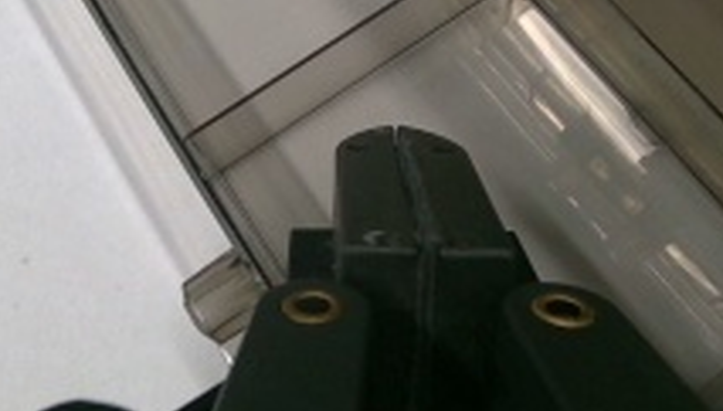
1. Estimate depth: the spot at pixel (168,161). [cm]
13.0
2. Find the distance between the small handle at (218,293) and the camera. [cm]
12.3
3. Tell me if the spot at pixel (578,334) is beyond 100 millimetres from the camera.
nope
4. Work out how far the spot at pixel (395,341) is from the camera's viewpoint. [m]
0.075
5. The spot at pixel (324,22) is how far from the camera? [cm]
13.6
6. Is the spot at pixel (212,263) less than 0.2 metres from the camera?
yep
